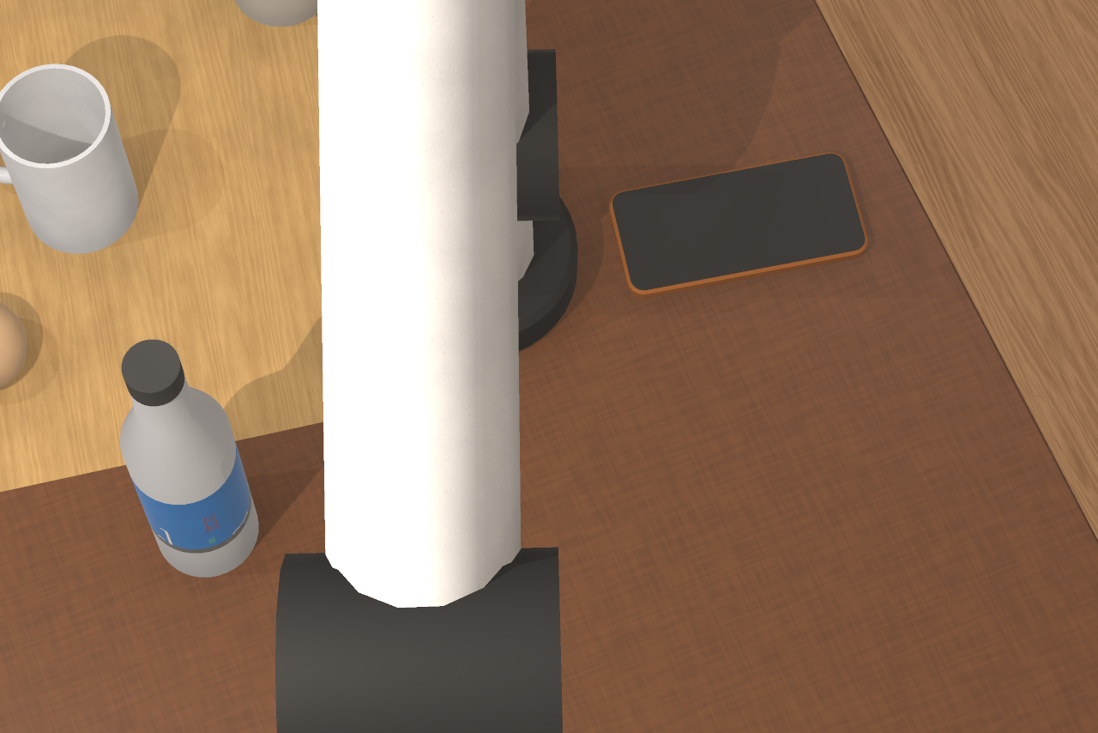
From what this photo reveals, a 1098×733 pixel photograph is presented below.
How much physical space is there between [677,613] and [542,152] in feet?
0.95

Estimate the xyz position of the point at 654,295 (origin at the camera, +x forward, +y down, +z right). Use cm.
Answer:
(165.4, -4.3, 6.4)

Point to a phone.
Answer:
[738, 224]

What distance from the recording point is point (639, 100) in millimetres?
1713

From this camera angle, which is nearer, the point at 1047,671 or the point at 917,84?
the point at 1047,671

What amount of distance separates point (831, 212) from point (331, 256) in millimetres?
724

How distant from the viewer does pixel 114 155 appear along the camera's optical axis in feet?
5.28

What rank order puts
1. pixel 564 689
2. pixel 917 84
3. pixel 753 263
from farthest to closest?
pixel 917 84 > pixel 753 263 > pixel 564 689

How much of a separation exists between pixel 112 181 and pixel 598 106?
1.011 feet

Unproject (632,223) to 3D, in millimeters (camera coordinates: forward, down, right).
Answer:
(1668, -87, 51)

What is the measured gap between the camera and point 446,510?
3.217ft

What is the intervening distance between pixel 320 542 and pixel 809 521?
0.937ft

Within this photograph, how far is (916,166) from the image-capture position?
8.929 feet

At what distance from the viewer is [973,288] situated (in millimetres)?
2665

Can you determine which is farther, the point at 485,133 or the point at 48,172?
the point at 48,172

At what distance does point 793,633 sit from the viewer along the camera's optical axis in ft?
5.14

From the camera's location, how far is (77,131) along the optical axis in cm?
166.8

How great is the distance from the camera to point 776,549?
1.59 metres
